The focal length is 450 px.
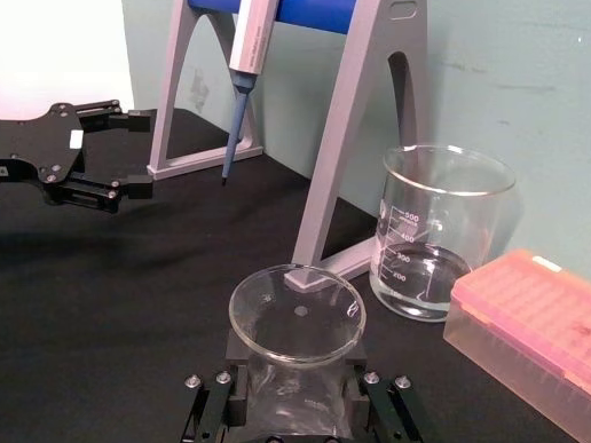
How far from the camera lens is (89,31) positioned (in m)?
0.918

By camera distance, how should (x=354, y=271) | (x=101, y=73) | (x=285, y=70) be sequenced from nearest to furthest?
(x=354, y=271) → (x=285, y=70) → (x=101, y=73)

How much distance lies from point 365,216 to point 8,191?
0.411 meters

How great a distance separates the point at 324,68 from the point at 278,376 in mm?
428

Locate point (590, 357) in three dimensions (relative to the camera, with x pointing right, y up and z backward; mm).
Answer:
(171, -79, -273)

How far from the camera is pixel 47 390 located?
28.4 cm

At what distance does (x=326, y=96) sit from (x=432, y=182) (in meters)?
0.192

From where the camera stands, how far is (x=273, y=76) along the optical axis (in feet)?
1.920

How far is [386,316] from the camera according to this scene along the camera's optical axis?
36.7cm

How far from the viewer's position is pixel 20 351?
1.013ft

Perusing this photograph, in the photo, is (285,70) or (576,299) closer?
(576,299)

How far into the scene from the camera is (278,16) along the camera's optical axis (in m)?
0.368

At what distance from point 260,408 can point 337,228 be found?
342 millimetres

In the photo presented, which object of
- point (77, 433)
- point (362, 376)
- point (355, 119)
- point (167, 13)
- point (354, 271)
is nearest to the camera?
point (362, 376)

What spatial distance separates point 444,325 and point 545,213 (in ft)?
0.383

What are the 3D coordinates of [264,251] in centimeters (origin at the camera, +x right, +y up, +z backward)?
(-3.0, -2.8, -43.2)

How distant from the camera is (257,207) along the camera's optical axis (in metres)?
0.505

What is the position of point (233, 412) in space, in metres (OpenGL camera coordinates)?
(-0.019, -0.058, -0.137)

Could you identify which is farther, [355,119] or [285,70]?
[285,70]

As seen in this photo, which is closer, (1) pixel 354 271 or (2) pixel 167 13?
(1) pixel 354 271

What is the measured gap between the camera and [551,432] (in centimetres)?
28.6

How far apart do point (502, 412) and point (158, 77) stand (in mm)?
819

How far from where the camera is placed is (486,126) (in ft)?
1.223
